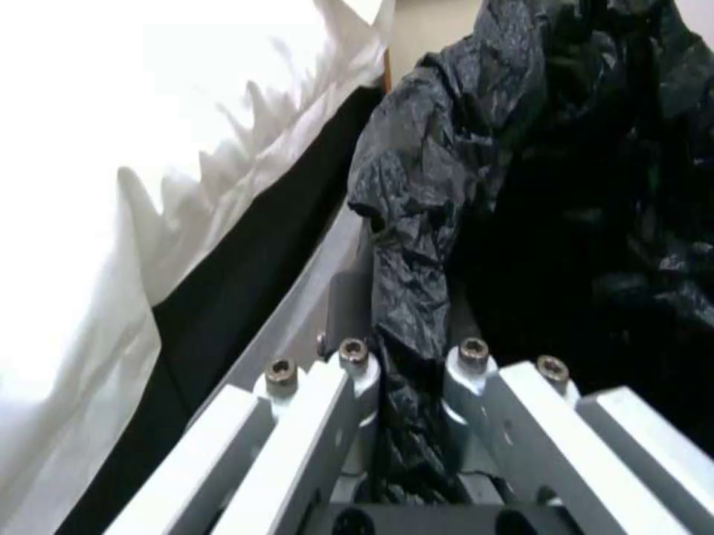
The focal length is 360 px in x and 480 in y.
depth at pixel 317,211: 24.1in
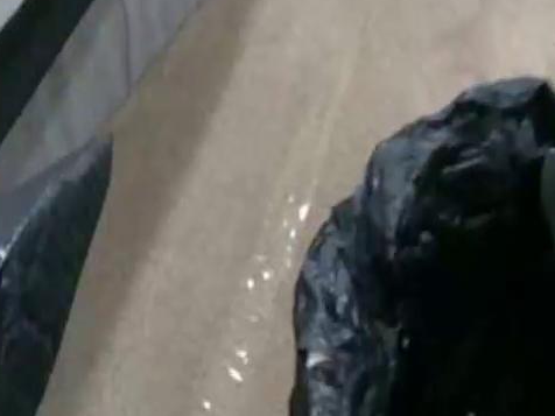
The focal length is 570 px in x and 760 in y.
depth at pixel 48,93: 21.3in
